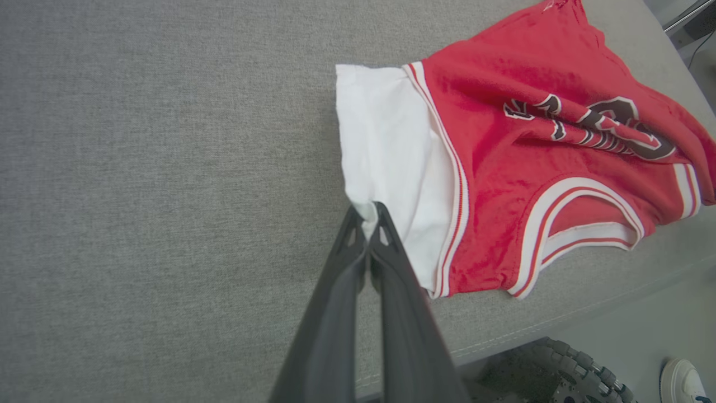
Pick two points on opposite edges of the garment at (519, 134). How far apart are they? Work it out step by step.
True size ≈ 21.1 cm
Edge pixels: (487, 29), (558, 257)
Size in the image = √((558 − 487)² + (257 − 29)²) = 239 px
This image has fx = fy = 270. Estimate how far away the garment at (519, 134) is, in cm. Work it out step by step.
Depth = focal length × true size ÷ size in the image = 270 × 21.1 ÷ 239 = 23.8 cm
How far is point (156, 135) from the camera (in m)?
0.156
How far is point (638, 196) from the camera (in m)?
0.252
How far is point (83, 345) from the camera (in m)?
0.127
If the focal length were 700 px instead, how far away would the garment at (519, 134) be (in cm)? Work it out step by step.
Depth = focal length × true size ÷ size in the image = 700 × 21.1 ÷ 239 = 61.8 cm
